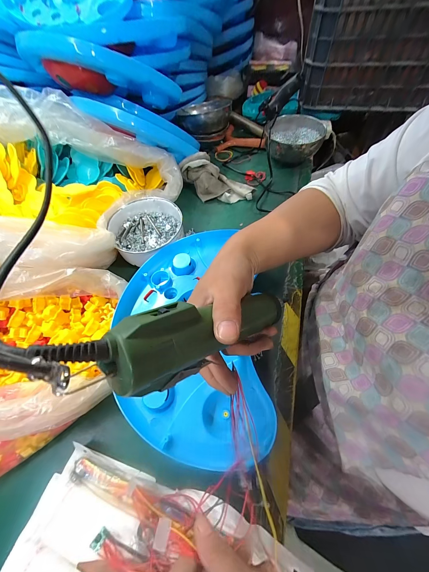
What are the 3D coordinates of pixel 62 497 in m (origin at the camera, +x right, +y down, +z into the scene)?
(-0.174, 0.242, 0.261)

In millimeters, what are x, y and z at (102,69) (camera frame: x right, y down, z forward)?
(-183, -354, 371)

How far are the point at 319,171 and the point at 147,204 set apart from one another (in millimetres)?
572

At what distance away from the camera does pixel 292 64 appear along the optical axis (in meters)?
0.600

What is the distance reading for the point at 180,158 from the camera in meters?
0.491

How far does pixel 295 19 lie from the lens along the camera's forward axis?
0.531 m

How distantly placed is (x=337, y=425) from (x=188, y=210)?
0.464 m

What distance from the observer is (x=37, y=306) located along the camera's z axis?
13.03 inches

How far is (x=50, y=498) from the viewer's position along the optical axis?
0.259m

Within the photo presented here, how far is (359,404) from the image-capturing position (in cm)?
19.6

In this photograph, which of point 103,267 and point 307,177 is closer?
point 103,267

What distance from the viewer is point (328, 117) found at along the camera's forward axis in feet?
1.878

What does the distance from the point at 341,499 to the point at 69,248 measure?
50.9 cm

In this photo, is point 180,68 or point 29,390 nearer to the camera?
point 29,390

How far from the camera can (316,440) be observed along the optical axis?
1.031ft

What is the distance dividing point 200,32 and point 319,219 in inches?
18.70

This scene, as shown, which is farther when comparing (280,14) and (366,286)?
(280,14)

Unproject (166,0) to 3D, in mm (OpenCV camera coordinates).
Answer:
(-71, -421, 334)

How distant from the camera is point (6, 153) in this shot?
43.1 cm

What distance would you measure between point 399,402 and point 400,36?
0.471 metres

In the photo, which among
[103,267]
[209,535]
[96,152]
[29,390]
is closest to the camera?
[209,535]

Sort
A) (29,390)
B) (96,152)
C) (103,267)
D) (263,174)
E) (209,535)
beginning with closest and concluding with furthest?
(209,535) < (29,390) < (103,267) < (96,152) < (263,174)

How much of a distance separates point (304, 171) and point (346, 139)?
0.473m
